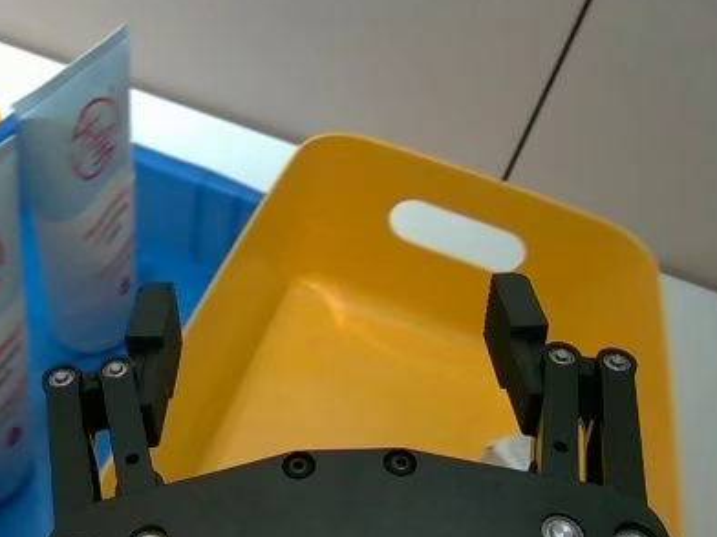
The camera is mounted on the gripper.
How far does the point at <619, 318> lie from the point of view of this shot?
About 39.9 cm.
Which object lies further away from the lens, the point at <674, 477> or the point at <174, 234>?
The point at <174, 234>.
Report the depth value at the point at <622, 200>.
About 53.9 cm.
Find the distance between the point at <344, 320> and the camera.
About 45.9 cm.
